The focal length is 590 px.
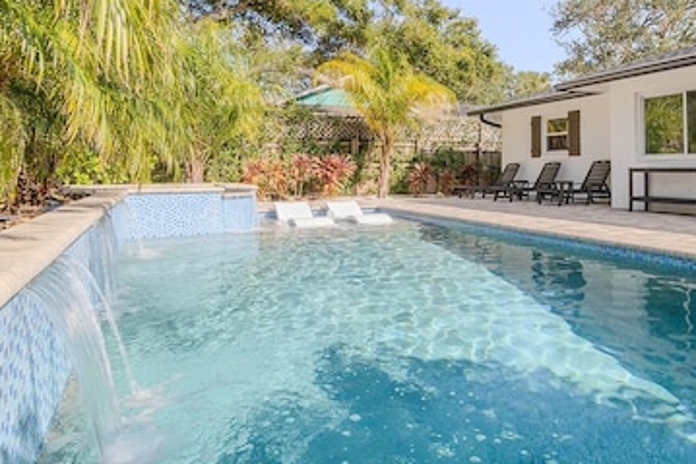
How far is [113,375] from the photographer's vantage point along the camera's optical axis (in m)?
4.67

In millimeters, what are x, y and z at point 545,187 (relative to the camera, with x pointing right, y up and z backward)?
(4916, 1106, -14201)

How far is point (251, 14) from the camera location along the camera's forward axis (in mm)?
18635

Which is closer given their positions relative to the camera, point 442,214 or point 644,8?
point 442,214

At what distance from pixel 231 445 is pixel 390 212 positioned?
10.4m

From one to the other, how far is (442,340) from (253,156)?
1220 centimetres

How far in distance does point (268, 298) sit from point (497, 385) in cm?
337

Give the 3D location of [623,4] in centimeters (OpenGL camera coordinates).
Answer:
(1200, 986, -2367)

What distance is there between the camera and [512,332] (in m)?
5.24

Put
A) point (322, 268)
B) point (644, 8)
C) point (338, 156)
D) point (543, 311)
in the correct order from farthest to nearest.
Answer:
point (644, 8), point (338, 156), point (322, 268), point (543, 311)

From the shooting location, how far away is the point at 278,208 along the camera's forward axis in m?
13.2

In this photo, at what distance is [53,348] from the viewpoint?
13.8 ft

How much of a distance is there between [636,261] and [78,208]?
709cm

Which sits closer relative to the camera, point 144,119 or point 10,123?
point 10,123

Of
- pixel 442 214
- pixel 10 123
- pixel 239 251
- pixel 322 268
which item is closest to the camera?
pixel 10 123

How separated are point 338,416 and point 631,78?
1019 centimetres

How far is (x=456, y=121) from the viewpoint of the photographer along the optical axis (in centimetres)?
1904

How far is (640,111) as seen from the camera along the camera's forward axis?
37.6 ft

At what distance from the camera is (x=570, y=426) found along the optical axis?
3482 millimetres

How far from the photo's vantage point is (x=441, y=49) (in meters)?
22.2

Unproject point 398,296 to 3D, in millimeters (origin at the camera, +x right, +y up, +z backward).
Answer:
(590, -692, -6749)

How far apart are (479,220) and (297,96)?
30.7ft

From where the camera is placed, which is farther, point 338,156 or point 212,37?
point 338,156
